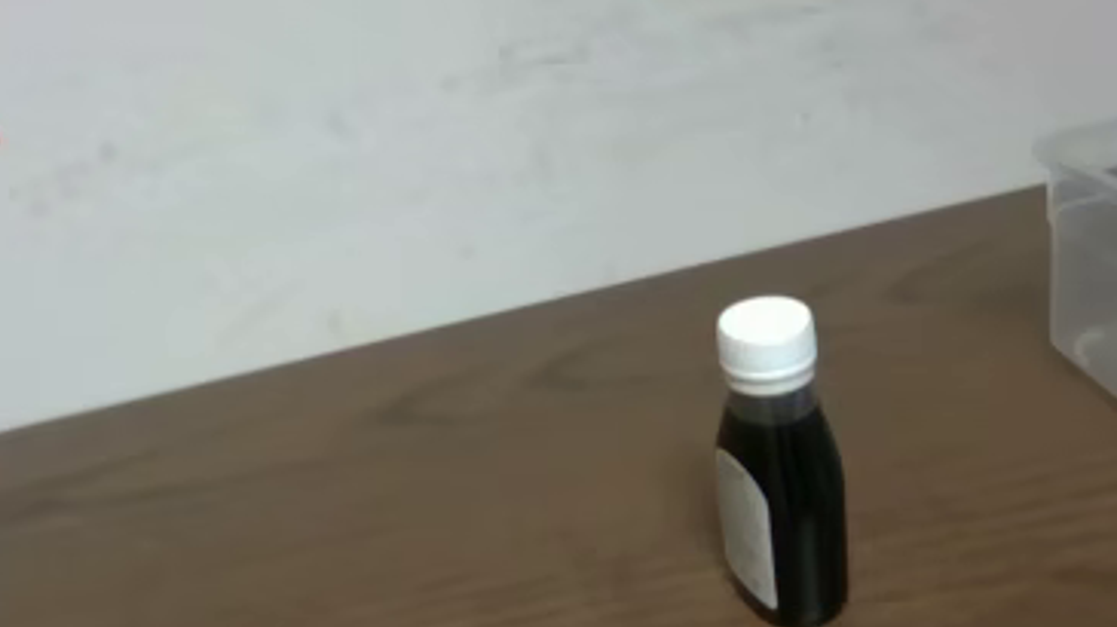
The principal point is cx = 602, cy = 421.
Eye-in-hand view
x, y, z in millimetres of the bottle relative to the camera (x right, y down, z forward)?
[58, 30, 319]

